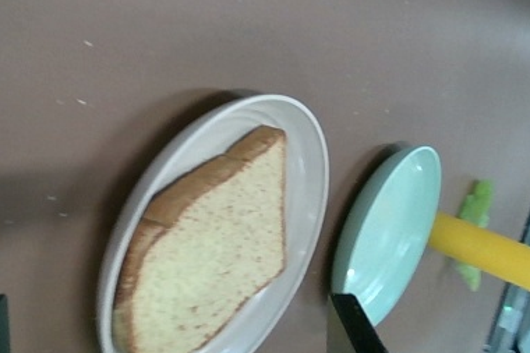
Distance the end effector must still advance to draw level with the slice?
16 cm.

At what distance from the camera does the plate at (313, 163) appear?
39 cm.

What's the left-right separation from the fingertips to the plate?
9 cm to the right.

Please say if the slice is on the left or right of the tool.
Right.

